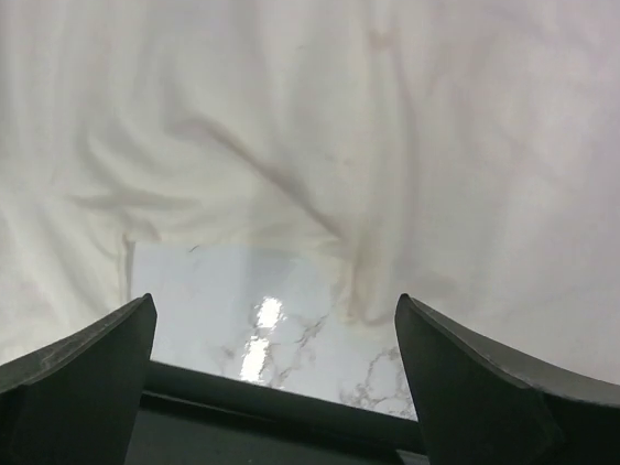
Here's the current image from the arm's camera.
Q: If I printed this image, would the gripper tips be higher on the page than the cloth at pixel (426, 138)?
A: no
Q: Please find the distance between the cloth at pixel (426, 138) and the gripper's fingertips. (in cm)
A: 16.8 cm
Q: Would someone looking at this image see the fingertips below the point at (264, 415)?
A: no
